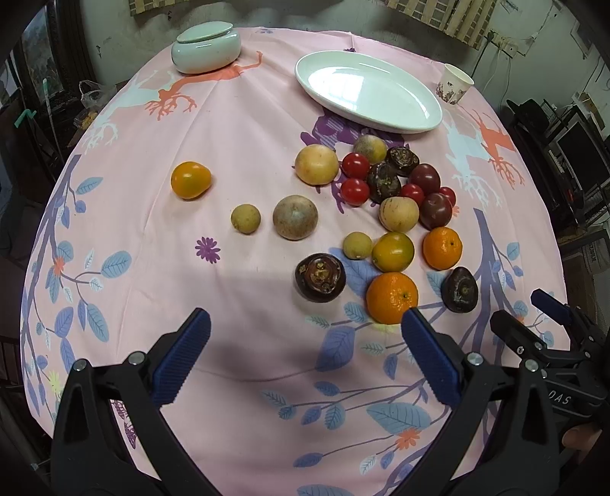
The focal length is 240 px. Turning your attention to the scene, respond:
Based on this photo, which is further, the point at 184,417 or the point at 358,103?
the point at 358,103

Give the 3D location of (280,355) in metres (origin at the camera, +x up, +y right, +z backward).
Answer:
(-0.093, -0.020, -0.177)

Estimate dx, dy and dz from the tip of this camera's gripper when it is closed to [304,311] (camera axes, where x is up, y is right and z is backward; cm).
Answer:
(-2.4, 0.0, -6.5)

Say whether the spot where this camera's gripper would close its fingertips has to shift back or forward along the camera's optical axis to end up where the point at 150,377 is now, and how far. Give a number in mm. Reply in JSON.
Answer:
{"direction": "back", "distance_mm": 74}

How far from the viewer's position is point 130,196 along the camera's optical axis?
211mm

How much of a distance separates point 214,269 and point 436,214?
8.97 inches

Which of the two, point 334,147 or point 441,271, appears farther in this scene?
point 334,147

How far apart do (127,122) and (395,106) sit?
43.8 cm

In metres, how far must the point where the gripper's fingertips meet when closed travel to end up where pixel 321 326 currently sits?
0.073

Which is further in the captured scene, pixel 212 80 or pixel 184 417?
pixel 212 80

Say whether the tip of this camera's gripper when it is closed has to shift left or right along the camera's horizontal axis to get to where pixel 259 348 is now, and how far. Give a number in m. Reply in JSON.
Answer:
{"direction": "left", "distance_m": 0.037}

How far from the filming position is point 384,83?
353 millimetres

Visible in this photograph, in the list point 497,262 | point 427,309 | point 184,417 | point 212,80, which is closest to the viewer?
point 184,417

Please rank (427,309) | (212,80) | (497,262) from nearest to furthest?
1. (427,309)
2. (497,262)
3. (212,80)

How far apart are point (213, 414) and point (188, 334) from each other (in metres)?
0.129

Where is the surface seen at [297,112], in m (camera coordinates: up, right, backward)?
(0.181, -0.010, -0.291)

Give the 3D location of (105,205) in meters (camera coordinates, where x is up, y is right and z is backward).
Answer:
(0.044, -0.236, -0.199)

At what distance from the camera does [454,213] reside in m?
0.258

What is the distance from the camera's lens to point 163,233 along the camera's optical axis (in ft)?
0.668

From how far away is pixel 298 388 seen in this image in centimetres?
16.8

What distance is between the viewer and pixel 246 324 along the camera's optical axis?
7.27 inches

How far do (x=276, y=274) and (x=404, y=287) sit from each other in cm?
11.1

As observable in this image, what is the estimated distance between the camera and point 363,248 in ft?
0.671

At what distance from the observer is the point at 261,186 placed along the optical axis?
0.783 ft

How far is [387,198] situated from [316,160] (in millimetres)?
83

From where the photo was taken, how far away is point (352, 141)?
0.283m

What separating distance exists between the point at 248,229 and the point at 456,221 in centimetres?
25.0
